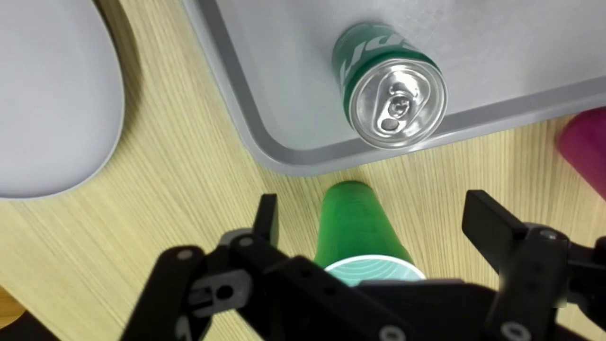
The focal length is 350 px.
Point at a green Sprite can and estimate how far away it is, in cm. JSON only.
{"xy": [394, 95], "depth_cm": 18.4}
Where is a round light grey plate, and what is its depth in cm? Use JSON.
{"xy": [62, 88], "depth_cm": 28.9}
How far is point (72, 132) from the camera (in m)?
0.309
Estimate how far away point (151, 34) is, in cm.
27.2
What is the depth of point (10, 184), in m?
0.332
